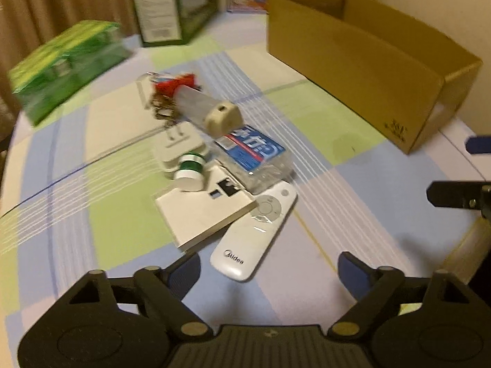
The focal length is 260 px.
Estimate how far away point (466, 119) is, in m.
0.74
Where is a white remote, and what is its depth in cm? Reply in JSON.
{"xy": [241, 247], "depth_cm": 23.2}
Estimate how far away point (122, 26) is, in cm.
102.9
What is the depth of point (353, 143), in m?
0.33
